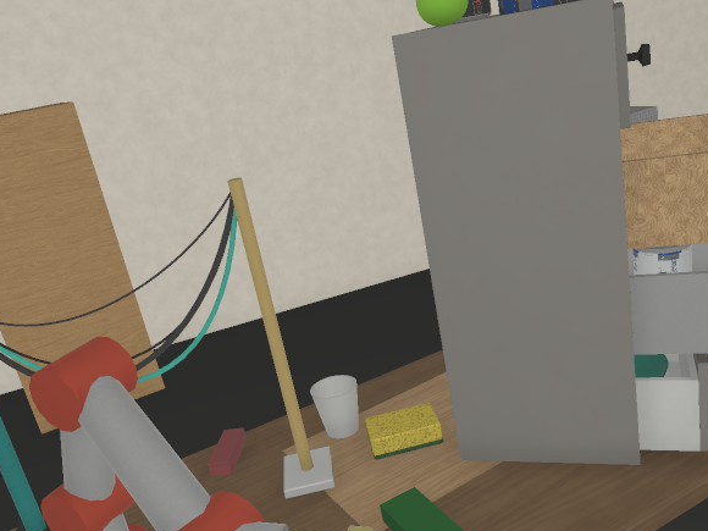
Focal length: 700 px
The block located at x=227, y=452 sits 111 cm from the camera.
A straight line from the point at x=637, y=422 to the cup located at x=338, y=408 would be 44 cm long.
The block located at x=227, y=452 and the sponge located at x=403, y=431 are 29 cm apart.
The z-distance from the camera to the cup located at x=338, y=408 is 110 cm.
